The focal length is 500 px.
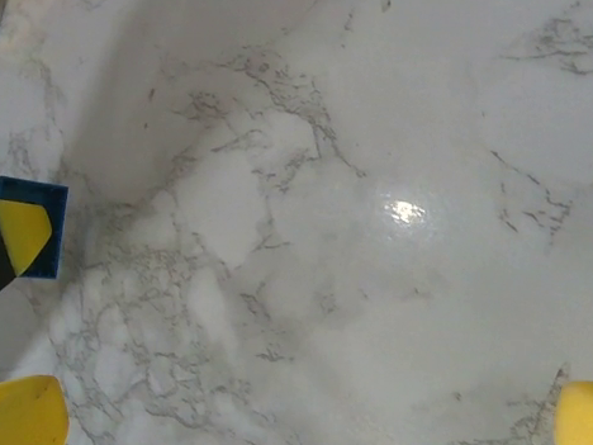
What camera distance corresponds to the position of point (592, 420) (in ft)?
0.269

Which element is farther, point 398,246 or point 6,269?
point 6,269

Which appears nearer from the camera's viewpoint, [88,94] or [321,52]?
[321,52]

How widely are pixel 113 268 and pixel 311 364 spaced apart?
0.427 feet

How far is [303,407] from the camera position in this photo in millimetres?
165

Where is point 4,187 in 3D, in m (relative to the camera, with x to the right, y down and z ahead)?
(-0.144, -0.018, 0.248)

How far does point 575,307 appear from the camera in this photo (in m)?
0.119

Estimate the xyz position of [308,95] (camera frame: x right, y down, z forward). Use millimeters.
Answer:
(5, -48, 186)

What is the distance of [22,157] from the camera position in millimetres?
345

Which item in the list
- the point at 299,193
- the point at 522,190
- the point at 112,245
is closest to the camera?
the point at 522,190

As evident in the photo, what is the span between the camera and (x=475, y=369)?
0.132 metres

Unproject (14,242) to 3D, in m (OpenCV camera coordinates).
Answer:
(-0.122, 0.009, 0.218)

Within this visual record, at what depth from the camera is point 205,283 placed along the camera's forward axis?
0.672 feet

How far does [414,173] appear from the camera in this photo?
6.01 inches

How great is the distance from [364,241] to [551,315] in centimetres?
5.9

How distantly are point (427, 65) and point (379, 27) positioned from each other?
0.026 m

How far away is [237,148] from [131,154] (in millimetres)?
80

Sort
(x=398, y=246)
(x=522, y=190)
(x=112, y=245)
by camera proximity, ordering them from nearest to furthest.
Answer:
(x=522, y=190), (x=398, y=246), (x=112, y=245)

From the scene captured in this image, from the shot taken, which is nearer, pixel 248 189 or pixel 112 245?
pixel 248 189

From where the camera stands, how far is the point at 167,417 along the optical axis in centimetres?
20.6

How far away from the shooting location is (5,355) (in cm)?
30.9

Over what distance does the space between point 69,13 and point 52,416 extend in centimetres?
32.2
